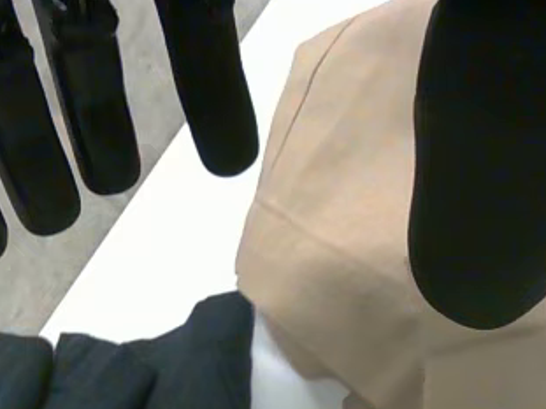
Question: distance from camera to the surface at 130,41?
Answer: 610 millimeters

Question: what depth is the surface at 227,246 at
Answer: 376 millimeters

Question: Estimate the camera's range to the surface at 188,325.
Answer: 313 millimeters

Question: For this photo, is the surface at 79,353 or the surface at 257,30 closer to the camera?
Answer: the surface at 79,353

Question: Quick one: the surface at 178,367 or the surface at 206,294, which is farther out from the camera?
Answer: the surface at 206,294

